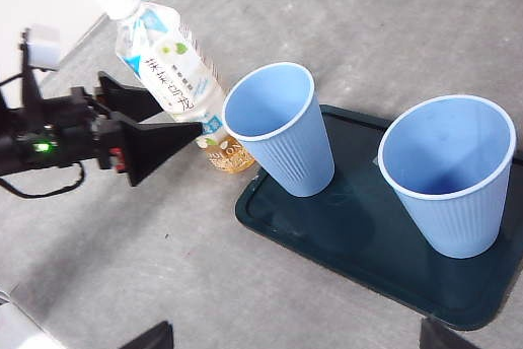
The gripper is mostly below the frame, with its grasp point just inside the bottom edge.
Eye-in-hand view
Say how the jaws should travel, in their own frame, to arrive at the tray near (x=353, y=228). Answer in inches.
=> 2.1 inches to the right, 3.2 inches down, 11.0 inches forward
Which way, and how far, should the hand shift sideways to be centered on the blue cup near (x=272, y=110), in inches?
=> 0.8 inches to the left
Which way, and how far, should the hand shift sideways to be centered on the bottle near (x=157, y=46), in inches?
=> 4.5 inches to the left
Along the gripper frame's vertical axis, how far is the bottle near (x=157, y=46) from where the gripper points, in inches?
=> 2.9 inches up
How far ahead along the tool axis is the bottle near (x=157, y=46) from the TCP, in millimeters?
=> 307 millimeters
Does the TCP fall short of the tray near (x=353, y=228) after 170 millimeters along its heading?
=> yes
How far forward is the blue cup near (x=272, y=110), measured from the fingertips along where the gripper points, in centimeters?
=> 32.8 centimeters
